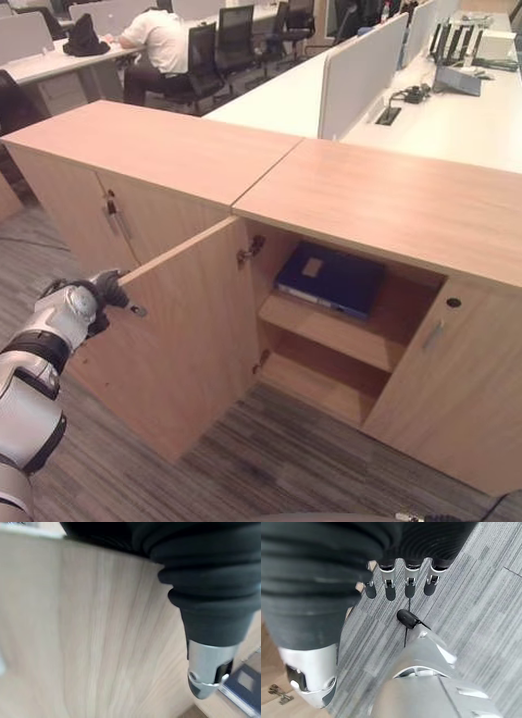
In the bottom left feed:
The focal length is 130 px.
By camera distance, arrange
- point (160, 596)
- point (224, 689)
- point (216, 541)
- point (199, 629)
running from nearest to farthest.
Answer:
point (216, 541), point (199, 629), point (160, 596), point (224, 689)

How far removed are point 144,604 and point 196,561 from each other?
40 millimetres

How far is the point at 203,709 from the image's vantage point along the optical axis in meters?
0.421

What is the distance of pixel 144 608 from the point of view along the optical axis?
0.283 ft

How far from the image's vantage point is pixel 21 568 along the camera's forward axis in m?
0.045

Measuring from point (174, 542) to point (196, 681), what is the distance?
0.248 ft

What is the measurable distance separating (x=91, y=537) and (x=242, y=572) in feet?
0.270

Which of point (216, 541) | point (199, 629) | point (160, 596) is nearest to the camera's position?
point (216, 541)

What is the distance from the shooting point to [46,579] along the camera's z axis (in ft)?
0.168

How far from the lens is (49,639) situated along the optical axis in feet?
0.222

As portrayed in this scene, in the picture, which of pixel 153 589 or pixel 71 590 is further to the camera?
pixel 153 589

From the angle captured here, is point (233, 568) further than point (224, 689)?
No

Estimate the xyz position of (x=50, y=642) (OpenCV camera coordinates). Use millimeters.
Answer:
(-44, 8, 69)

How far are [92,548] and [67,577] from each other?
0.060 ft

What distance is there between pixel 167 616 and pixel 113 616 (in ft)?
0.139

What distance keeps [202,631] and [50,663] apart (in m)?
0.086

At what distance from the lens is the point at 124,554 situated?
0.061m

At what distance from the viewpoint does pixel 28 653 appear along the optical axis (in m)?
0.068

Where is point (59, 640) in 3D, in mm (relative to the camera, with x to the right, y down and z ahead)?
(-41, 7, 71)

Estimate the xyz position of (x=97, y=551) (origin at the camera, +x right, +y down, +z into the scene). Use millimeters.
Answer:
(-17, -36, 61)

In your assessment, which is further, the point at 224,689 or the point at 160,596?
the point at 224,689

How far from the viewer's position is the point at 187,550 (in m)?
0.047

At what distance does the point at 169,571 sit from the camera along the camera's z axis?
0.057 meters
